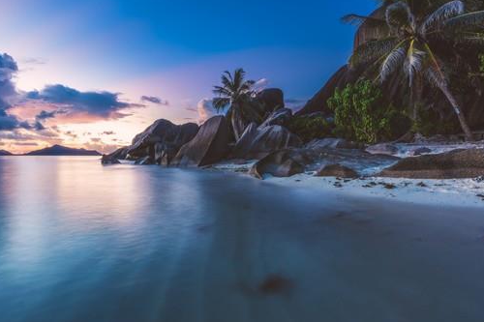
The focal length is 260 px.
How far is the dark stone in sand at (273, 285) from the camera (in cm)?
204.5
